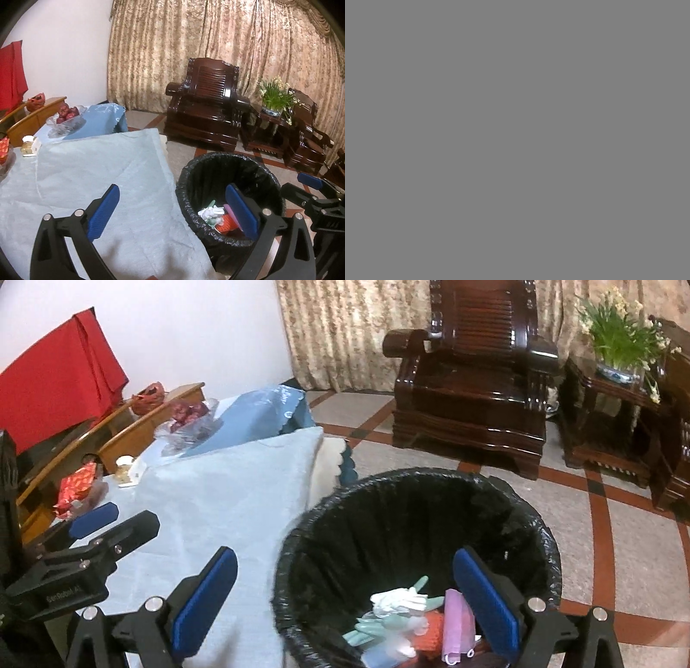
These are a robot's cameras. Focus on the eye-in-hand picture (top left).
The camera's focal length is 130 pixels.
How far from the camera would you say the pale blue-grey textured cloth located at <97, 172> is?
About 14 in.
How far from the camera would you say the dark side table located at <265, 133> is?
About 64 in.
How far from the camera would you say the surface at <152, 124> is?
About 71 in.
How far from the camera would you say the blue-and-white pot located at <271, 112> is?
About 46 in.
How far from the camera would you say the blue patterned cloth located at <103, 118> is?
About 28 in.
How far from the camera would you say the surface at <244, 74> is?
About 58 in.
